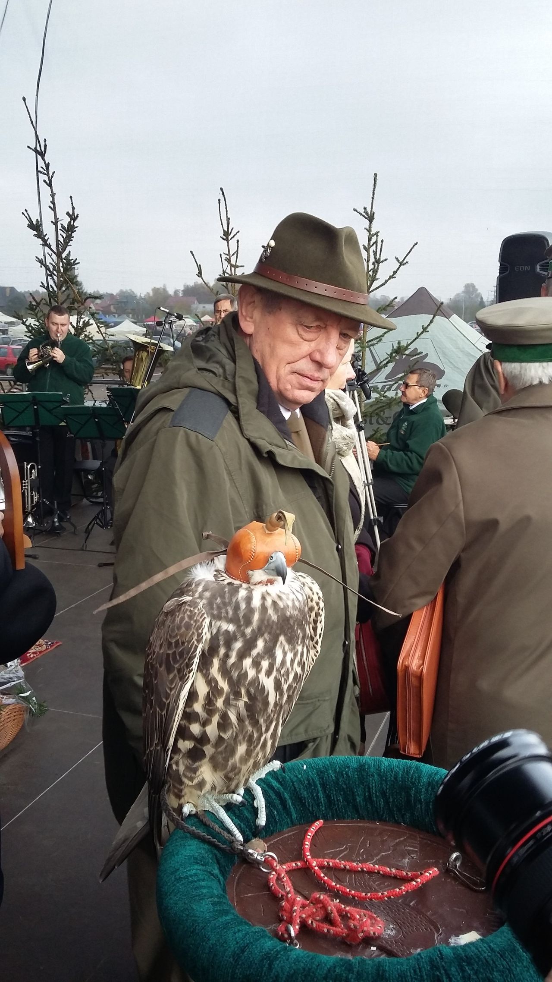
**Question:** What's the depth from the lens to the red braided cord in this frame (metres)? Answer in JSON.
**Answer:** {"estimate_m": 1.05}

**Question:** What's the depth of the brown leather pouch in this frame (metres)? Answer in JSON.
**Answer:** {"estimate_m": 1.72}

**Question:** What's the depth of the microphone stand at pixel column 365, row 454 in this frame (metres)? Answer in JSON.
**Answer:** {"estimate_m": 3.50}

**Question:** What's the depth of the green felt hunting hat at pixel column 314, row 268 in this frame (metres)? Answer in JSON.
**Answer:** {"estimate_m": 1.51}

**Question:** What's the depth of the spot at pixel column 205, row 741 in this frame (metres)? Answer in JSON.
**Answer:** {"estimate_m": 1.19}

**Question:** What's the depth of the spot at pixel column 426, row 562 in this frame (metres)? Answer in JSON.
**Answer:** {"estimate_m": 1.71}

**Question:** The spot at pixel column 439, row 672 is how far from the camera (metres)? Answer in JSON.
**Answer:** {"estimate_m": 1.75}

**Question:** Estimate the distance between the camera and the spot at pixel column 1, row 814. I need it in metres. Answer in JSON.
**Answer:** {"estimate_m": 2.55}

